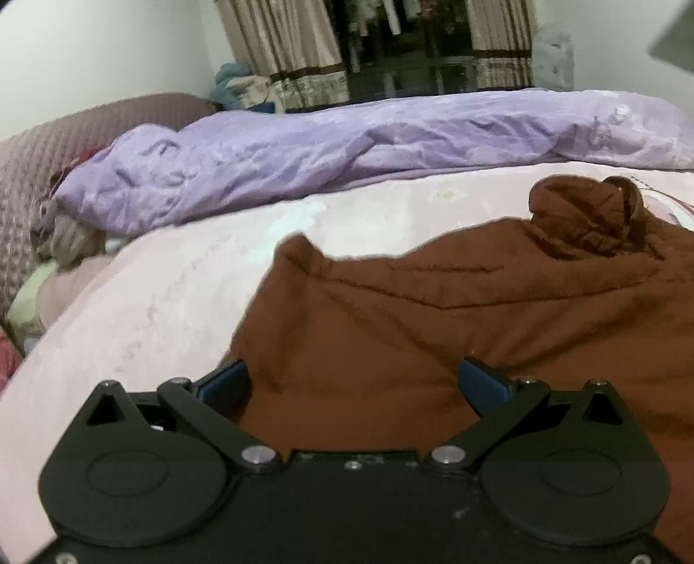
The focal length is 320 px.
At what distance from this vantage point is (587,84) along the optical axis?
150.4cm

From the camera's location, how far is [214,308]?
11.62 inches

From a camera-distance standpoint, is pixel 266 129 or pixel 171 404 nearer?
pixel 171 404

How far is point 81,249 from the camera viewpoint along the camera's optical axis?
584 mm

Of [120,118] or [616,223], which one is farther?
[120,118]

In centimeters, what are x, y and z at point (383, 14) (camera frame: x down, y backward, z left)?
(-242.7, -217.0, -24.6)

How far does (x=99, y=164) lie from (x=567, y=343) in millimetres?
1043

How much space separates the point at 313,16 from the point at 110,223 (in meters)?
2.193

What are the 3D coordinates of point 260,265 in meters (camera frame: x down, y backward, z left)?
(-0.020, -0.344, 0.105)

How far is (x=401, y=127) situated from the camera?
52.7 centimetres

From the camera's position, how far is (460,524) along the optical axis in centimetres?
4.0

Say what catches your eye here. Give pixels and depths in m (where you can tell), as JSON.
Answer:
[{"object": "pink bedsheet", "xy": [173, 295], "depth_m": 0.333}, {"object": "brown garment", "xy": [433, 329]}, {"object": "purple quilt", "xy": [303, 147], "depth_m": 0.574}]

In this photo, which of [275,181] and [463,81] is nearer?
[275,181]

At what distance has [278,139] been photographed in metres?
0.683

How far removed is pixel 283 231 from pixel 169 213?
12.80 inches

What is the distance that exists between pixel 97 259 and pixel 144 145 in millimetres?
386

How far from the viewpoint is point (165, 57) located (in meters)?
1.575

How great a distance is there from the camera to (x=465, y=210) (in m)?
0.359
